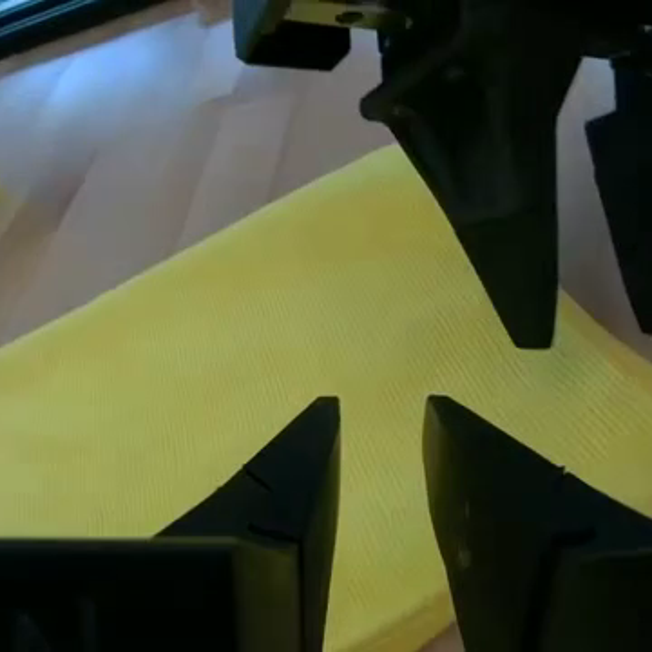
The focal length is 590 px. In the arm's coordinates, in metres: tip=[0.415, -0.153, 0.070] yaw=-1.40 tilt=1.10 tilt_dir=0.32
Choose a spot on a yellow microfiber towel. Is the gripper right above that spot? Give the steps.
Yellow microfiber towel: at (75, 437)
Spot straight below the gripper: (437, 563)
Gap right in the image ≈ -0.133 m
Gap up in the image ≈ 0.063 m
Image right, in the arm's axes = (cos(yaw), sin(yaw)) = (cos(-1.40), sin(-1.40)) = (0.170, -0.985)
Image up, in the arm's axes = (-sin(yaw), cos(yaw)) = (0.985, 0.170)
Move = gap right × image right + gap up × image up = -0.133 × (0.170, -0.985) + 0.063 × (0.985, 0.170) = (0.039, 0.142) m
Goal = tip + move = (0.415, -0.153) + (0.039, 0.142) = (0.454, -0.011) m
Distance to move = √(0.039² + 0.142²) = 0.147 m
Lined up (within 0.02 m)? 0.147 ≥ 0.02, so no
